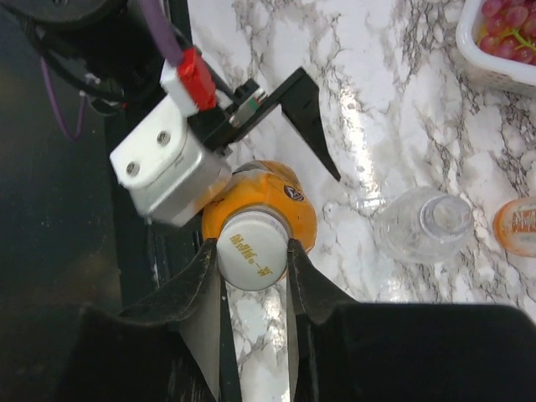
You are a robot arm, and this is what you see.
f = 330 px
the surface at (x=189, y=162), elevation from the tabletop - 31 centimeters
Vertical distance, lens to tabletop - 43 centimeters
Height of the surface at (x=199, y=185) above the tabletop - 30 centimeters
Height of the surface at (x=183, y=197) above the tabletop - 30 centimeters
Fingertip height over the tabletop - 29 centimeters
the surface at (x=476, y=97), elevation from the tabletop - 0 centimeters
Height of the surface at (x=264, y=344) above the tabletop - 0 centimeters
